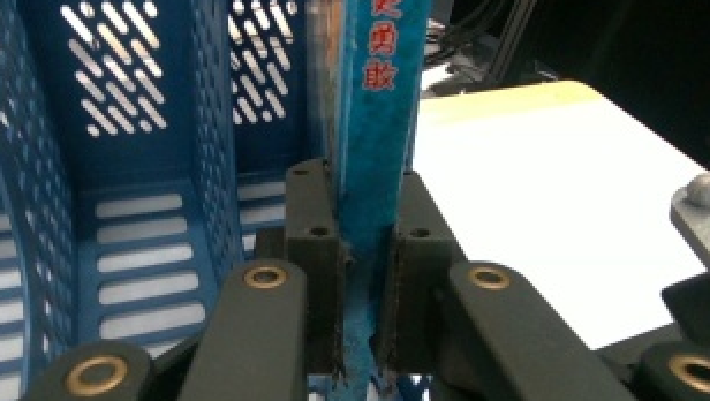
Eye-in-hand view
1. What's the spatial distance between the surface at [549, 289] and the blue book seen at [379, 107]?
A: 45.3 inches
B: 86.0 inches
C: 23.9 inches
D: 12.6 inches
D
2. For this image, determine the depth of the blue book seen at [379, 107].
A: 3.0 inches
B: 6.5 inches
A
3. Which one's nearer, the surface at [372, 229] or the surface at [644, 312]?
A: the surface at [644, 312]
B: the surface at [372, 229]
B
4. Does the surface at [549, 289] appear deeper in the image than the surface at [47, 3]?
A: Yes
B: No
A
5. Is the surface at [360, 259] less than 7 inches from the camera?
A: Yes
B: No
A
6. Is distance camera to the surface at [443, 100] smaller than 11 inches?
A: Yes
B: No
B
